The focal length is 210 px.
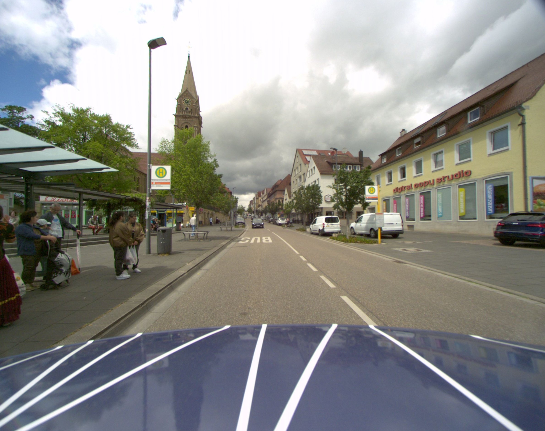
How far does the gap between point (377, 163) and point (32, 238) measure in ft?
105

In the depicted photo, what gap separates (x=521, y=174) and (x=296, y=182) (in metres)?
40.4

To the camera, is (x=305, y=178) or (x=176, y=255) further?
(x=305, y=178)

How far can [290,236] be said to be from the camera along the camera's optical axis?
60.1 ft

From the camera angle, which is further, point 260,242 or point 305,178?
point 305,178

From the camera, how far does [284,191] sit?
2741 inches

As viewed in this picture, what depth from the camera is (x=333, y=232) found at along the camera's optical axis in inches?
671

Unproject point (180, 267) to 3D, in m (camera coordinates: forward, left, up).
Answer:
(6.30, 2.87, -1.63)

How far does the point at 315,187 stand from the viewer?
1009 inches

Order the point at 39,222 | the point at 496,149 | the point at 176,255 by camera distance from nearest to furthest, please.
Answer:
the point at 39,222, the point at 176,255, the point at 496,149

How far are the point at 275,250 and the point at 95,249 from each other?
8.35 meters

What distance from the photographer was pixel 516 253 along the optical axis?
28.6ft

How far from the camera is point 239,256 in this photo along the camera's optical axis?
30.4 ft

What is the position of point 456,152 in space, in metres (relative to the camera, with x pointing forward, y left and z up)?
(16.56, -14.01, 4.73)

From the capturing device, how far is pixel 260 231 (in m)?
25.3

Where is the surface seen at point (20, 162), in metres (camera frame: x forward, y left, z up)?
(3.18, 4.02, 0.84)

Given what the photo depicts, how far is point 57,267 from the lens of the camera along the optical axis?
3.80 metres

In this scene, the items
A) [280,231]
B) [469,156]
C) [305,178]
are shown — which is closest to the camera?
[469,156]

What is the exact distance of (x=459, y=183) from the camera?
53.5 ft

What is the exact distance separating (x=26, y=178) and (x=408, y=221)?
25.5m

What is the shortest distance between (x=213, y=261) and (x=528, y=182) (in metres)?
17.8

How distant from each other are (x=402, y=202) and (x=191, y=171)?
815 inches

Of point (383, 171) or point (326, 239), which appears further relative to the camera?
point (383, 171)
